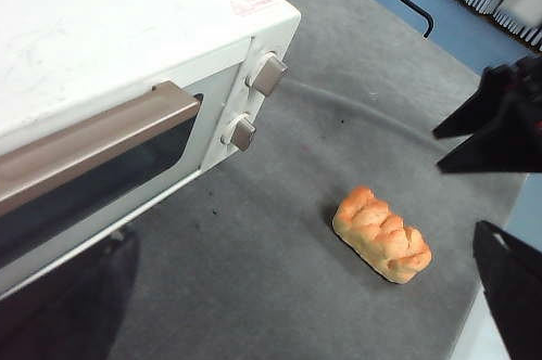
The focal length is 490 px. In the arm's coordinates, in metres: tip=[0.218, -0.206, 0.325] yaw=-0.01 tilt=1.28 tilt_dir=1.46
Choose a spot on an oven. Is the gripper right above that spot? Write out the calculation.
Oven: at (95, 22)
Where the gripper would land: below the picture
Error right in the picture ≈ -0.110 m
Error up in the picture ≈ 0.192 m
Picture right, in the arm's axes = (cos(yaw), sin(yaw)) = (cos(-0.01), sin(-0.01)) = (1.000, -0.010)
Picture up, in the arm's axes = (-sin(yaw), cos(yaw)) = (0.010, 1.000)
Move = error right * picture right + error up * picture up = -0.110 * (1.000, -0.010) + 0.192 * (0.010, 1.000) = (-0.108, 0.193) m
Target = tip + move = (0.218, -0.206) + (-0.108, 0.193) = (0.110, -0.013) m
Distance to move = sqrt((-0.108)^2 + 0.193^2) = 0.221 m
Lined up (within 0.02 m)? 0.221 >= 0.02, so no
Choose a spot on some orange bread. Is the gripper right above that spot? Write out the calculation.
Orange bread: at (381, 234)
Where the gripper would land: below the picture
Error right in the picture ≈ 0.162 m
Error up in the picture ≈ 0.239 m
Picture right, in the arm's axes = (cos(yaw), sin(yaw)) = (cos(-0.01), sin(-0.01)) = (1.000, -0.010)
Picture up, in the arm's axes = (-sin(yaw), cos(yaw)) = (0.010, 1.000)
Move = error right * picture right + error up * picture up = 0.162 * (1.000, -0.010) + 0.239 * (0.010, 1.000) = (0.164, 0.237) m
Target = tip + move = (0.218, -0.206) + (0.164, 0.237) = (0.382, 0.031) m
Distance to move = sqrt(0.164^2 + 0.237^2) = 0.288 m
Lined up (within 0.02 m)? 0.288 >= 0.02, so no
